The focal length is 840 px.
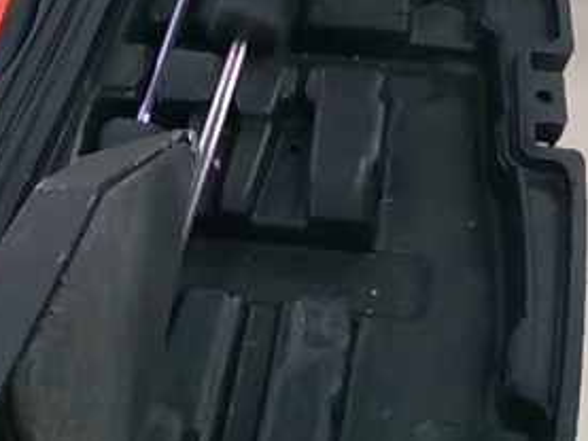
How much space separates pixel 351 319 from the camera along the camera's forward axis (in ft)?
0.700

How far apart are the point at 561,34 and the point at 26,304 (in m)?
0.207

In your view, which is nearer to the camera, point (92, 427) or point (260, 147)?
point (92, 427)

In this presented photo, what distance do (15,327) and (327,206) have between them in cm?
15.6

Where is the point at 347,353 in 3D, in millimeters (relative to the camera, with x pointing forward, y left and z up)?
(200, -13, -30)

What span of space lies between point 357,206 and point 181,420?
0.222 ft

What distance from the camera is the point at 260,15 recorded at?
0.252 metres

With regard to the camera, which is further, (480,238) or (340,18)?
(340,18)

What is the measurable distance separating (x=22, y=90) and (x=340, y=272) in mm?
100

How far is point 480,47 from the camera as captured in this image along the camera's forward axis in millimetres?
254

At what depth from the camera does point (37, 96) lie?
239 millimetres

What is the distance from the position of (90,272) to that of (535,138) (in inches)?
6.79

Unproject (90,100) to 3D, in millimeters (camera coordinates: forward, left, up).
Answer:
(242, 56, 34)

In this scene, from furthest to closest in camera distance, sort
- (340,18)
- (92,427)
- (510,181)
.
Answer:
(340,18) > (510,181) > (92,427)

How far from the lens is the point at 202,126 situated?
0.238 meters

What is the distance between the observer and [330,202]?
0.723 ft

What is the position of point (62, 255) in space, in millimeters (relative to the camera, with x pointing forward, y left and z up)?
(72, 19, -3)

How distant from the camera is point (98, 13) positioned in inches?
9.94

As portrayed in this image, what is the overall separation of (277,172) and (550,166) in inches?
2.87

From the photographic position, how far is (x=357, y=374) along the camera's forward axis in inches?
8.06

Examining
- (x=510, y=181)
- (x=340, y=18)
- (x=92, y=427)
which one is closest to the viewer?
(x=92, y=427)

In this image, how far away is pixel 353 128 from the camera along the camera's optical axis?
0.757 feet
